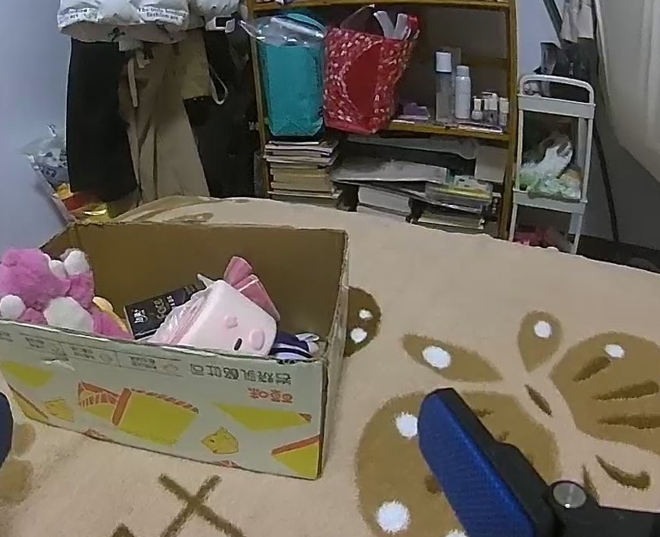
pixel of the pink plush toy: [45, 294]
farther of point [205, 259] and point [25, 169]: point [25, 169]
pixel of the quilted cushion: can't see any quilted cushion
